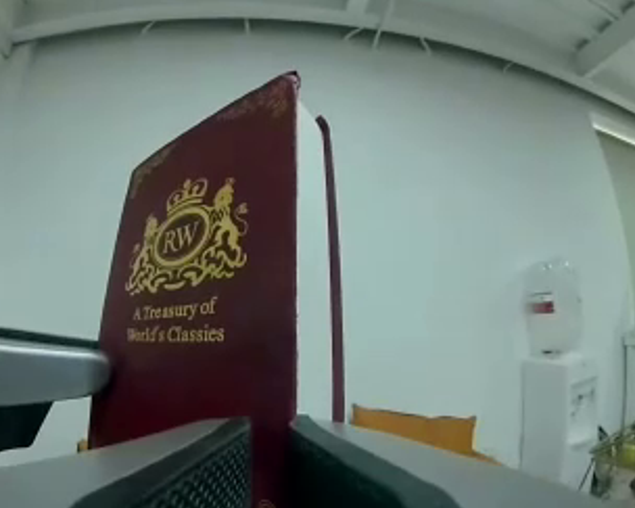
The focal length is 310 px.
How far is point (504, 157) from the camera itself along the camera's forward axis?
1717mm

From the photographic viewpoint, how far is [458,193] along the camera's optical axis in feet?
5.176

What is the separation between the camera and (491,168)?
5.491 ft

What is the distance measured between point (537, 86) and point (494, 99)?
57.9 cm

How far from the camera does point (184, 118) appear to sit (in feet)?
4.378

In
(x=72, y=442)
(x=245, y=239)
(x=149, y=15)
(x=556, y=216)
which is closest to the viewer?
(x=245, y=239)

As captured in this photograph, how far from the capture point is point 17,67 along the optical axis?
1136 mm

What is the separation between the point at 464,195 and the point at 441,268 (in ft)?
1.398

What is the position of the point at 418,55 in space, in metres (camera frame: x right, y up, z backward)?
(0.639, 1.196, -1.741)

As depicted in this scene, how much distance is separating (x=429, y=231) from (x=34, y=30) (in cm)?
233.3

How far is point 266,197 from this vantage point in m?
0.130

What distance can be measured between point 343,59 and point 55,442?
2.332 metres

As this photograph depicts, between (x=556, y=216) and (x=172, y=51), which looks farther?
(x=556, y=216)

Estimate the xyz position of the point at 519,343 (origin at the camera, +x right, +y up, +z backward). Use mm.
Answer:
(1051, -450, -1494)

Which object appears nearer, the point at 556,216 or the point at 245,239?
the point at 245,239

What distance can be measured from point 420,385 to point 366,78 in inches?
61.42

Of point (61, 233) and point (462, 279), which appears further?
point (462, 279)

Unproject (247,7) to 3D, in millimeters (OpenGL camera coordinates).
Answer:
(-313, 1250, -1341)

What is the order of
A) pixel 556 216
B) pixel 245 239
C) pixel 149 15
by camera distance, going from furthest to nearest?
pixel 556 216 → pixel 149 15 → pixel 245 239

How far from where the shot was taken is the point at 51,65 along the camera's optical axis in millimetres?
1229

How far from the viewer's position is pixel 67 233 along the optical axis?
1.113 m

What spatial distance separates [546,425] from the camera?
1261mm

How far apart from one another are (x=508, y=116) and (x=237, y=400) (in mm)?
2307
